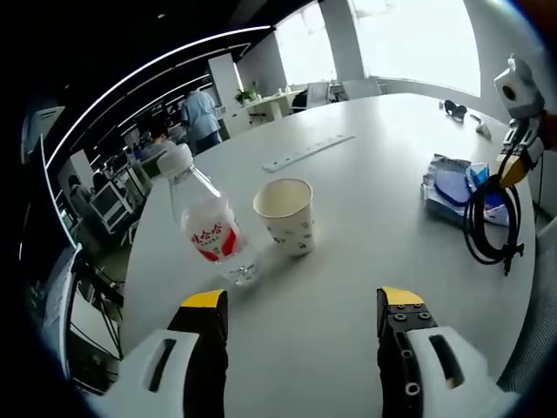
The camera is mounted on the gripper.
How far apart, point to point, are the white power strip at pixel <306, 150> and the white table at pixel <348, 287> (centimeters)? Roughly 40.2 cm
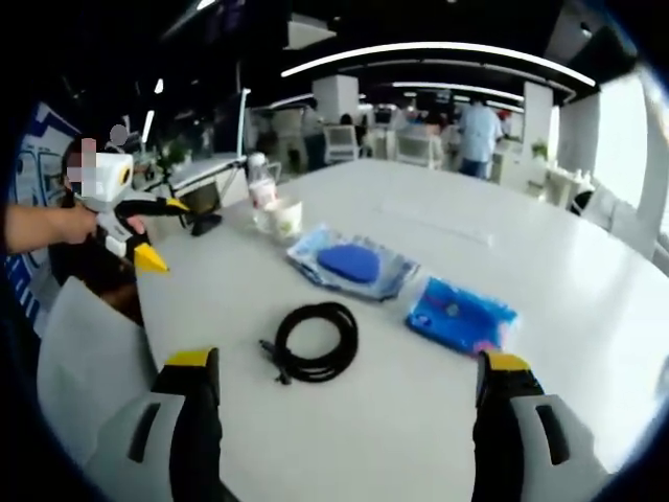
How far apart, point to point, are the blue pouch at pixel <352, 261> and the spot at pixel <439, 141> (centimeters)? Roughly 254.9 cm
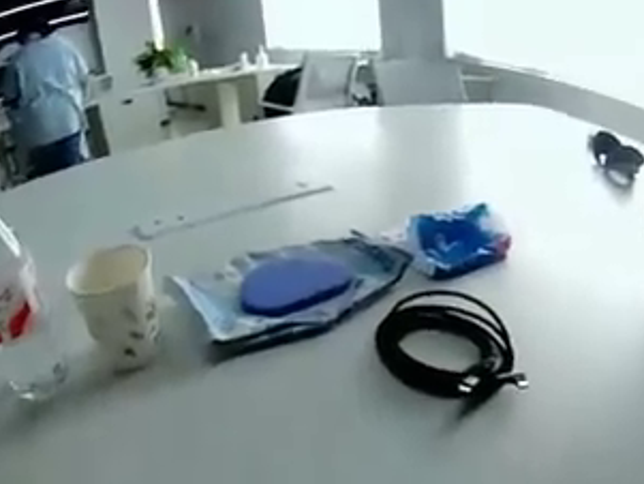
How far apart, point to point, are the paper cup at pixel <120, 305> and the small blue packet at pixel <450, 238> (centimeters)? Roughly 35.7 cm
